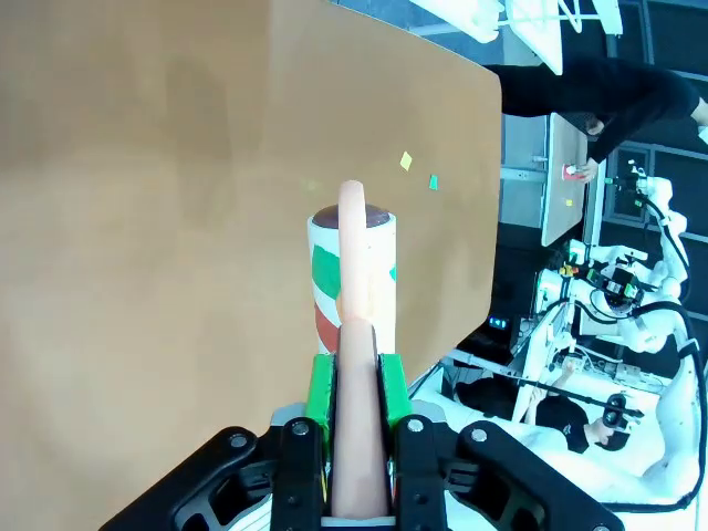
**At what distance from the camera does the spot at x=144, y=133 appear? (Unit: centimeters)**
27.9 cm

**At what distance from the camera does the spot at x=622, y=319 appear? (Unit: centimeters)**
80.6 cm

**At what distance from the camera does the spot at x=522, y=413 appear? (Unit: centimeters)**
199.0 cm

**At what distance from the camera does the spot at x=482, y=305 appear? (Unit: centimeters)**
91.8 cm

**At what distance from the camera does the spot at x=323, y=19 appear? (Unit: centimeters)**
39.3 cm

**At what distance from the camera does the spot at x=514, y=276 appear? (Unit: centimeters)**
173.9 cm

